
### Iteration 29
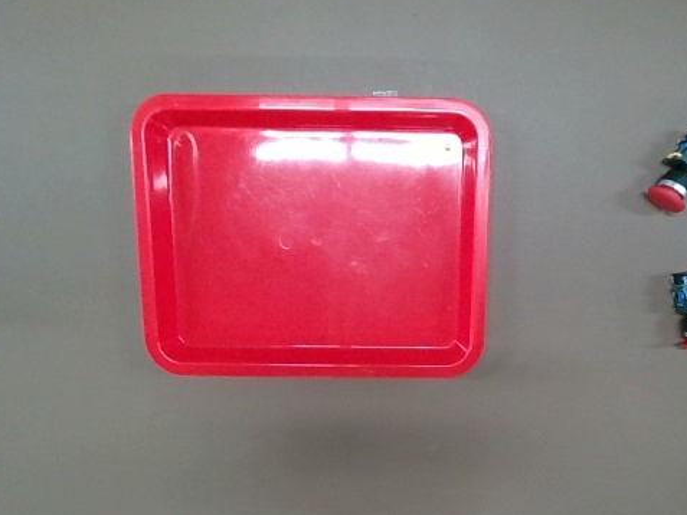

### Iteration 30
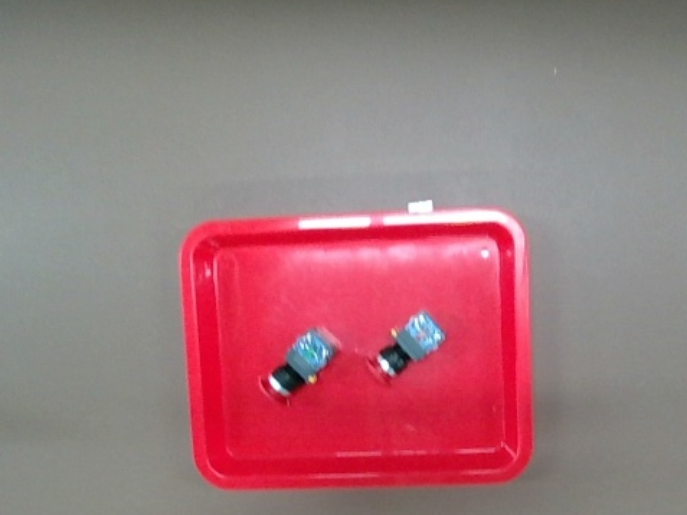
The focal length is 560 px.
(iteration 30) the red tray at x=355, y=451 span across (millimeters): 329
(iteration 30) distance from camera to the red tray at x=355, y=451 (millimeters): 571
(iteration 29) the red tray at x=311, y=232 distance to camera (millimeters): 553
